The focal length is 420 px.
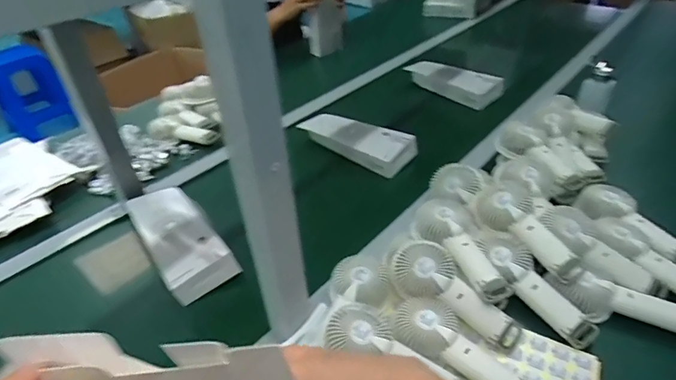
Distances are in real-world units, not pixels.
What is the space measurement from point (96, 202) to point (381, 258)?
0.54 meters

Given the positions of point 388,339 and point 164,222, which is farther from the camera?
point 164,222

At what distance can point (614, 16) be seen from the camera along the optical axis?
1.12 meters

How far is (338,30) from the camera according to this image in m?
1.30

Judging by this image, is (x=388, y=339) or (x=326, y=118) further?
(x=326, y=118)

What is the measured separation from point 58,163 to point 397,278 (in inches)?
28.95

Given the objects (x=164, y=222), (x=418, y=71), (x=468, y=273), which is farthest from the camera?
(x=418, y=71)

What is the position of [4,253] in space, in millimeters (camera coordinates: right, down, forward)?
(-566, 107, 707)

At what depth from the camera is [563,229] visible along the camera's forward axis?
59.1 centimetres

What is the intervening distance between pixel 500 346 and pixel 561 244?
168mm

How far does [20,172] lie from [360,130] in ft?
2.27

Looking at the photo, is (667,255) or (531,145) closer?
(667,255)

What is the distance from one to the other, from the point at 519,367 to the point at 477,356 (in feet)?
0.18

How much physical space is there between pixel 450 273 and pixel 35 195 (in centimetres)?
76.1

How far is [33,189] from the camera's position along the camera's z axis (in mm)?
795

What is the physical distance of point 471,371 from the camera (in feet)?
1.57

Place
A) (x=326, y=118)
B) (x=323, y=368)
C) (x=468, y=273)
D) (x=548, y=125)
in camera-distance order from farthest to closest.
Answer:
1. (x=326, y=118)
2. (x=548, y=125)
3. (x=468, y=273)
4. (x=323, y=368)

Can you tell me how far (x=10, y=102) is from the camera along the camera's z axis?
2142 mm

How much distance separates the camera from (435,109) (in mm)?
1110

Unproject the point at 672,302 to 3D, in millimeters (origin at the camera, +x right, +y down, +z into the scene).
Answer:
(419, 141, 521)

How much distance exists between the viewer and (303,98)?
4.866 ft

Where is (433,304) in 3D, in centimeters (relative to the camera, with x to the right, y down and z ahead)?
(12.7, 15.2, 55.2)

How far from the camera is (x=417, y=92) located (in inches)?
44.46
